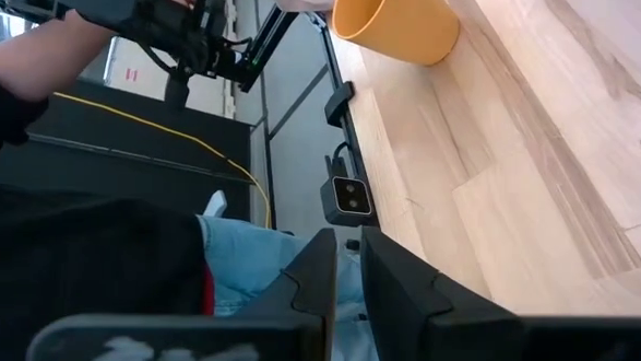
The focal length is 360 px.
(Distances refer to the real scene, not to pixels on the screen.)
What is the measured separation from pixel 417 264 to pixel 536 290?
21.6cm

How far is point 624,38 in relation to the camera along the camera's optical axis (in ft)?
0.749

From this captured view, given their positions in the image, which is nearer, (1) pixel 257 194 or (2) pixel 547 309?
(2) pixel 547 309

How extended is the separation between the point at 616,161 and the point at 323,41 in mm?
432

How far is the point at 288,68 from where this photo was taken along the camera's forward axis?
267.8 cm

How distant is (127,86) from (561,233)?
3.353 metres

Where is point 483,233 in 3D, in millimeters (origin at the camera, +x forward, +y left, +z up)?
(283, -130, -42)

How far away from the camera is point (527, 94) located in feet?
0.893

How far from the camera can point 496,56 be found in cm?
30.1

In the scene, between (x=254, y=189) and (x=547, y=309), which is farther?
(x=254, y=189)

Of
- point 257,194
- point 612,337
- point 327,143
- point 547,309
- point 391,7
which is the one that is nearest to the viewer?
point 612,337

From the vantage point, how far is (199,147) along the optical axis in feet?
8.504

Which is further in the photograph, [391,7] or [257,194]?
[257,194]

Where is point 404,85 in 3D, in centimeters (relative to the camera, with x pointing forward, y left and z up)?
(38.6, -9.1, 10.3)

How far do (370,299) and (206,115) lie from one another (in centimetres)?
290.3

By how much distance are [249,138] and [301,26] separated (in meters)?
0.977

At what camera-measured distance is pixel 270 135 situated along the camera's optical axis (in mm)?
2740

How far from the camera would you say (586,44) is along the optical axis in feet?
0.803

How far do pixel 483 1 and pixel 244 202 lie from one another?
2.436 metres

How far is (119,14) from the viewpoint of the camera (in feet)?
1.138

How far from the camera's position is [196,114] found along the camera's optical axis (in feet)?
8.968

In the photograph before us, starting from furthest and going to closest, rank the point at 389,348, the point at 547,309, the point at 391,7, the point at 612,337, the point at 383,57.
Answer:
1. the point at 383,57
2. the point at 391,7
3. the point at 547,309
4. the point at 389,348
5. the point at 612,337

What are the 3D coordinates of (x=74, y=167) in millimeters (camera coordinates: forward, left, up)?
(2028, 1450, 74)
